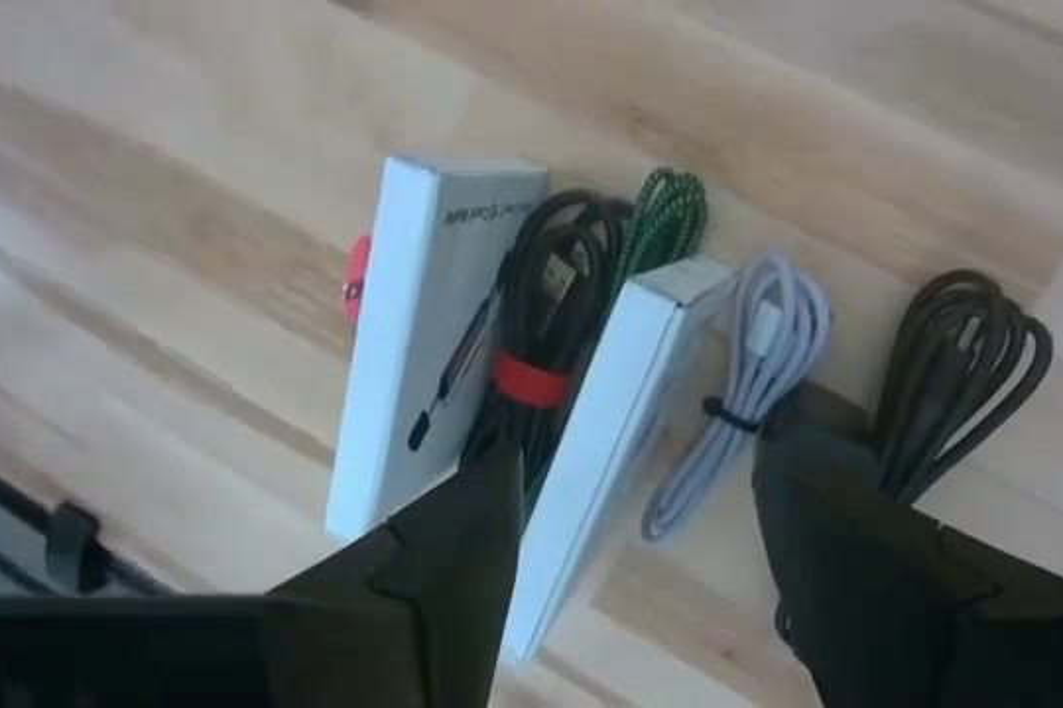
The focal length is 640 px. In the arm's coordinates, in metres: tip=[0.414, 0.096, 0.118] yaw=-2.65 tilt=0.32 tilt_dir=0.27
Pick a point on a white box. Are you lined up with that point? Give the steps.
White box: pixel (672, 297)
Spot straight below the gripper: (724, 311)
Offset right in the image ~ -0.004 m
Offset up in the image ~ 0.019 m
Image right, in the arm's axes = (cos(yaw), sin(yaw)) = (cos(-2.65), sin(-2.65)) = (-0.882, -0.472)
Image up, in the arm's axes = (-sin(yaw), cos(yaw)) = (0.472, -0.882)
Move = offset right * image right + offset up * image up = -0.004 * (-0.882, -0.472) + 0.019 * (0.472, -0.882) = (0.012, -0.015) m
Target = tip + move = (0.414, 0.096) + (0.012, -0.015) = (0.426, 0.081) m
Distance to move = sqrt(0.012**2 + (-0.015)**2) = 0.019 m
Lined up (within 0.02 m)? 0.019 < 0.02, so yes
